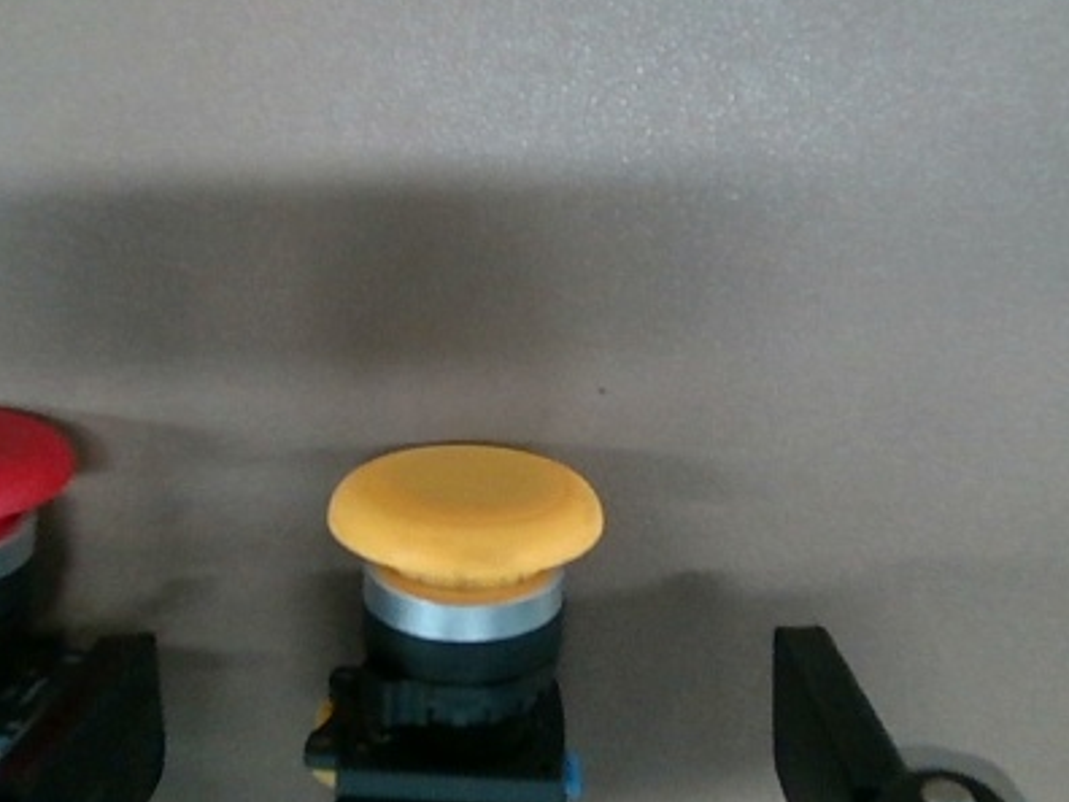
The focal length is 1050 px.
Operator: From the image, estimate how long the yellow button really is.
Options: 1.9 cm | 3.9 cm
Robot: 3.9 cm
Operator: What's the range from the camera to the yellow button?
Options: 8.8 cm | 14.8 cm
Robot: 14.8 cm
